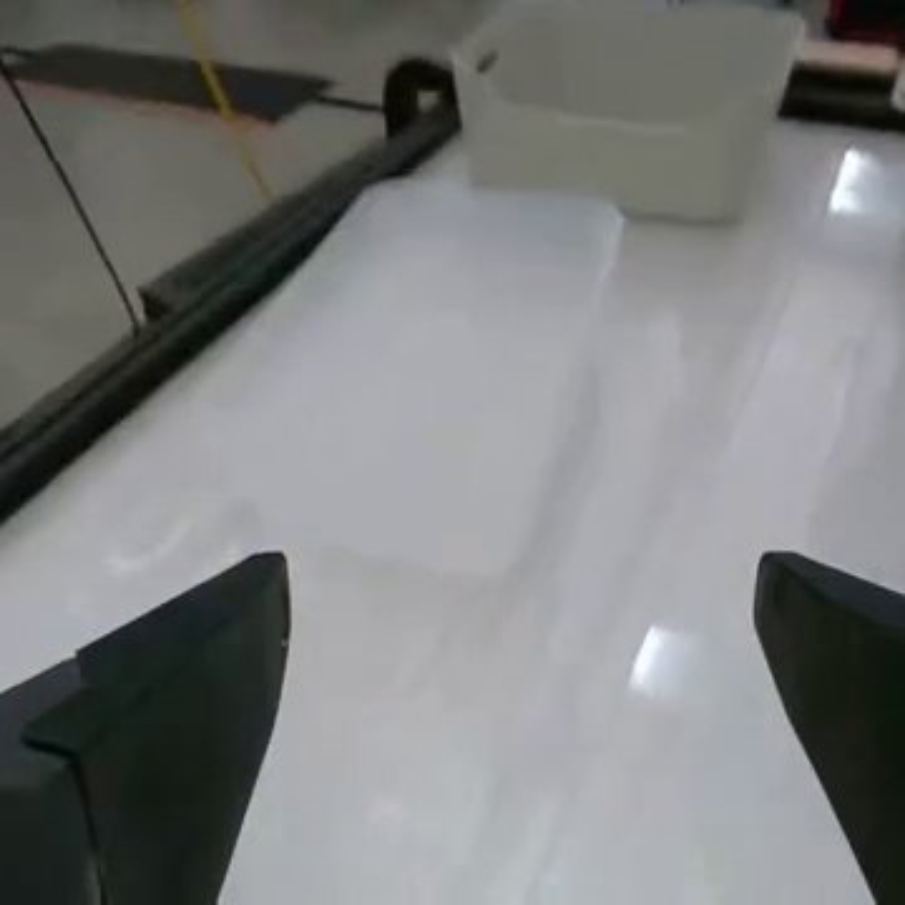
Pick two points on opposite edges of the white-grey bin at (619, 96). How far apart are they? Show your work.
Real size ≈ 17.9 cm
Opposite edges: (463, 113), (775, 113)
Size in the image = 775 − 463 = 312 px
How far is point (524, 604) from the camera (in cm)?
30.0
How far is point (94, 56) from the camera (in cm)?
343.8
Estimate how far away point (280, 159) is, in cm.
258.4
